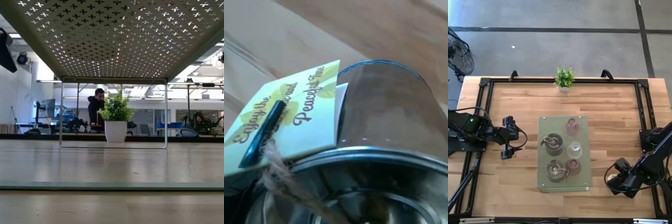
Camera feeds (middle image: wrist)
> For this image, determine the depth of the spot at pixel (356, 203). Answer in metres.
Somewhere near 0.067 metres.
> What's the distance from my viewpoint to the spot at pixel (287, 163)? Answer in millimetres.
Its depth is about 67 millimetres.
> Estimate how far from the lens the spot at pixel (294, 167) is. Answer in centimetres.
The spot at pixel (294, 167) sits about 6.4 centimetres away.
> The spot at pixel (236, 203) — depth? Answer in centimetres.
It's about 5.8 centimetres away.
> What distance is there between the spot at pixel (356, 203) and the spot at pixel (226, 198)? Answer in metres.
Estimated: 0.038 metres.
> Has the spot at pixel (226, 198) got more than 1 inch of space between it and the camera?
yes
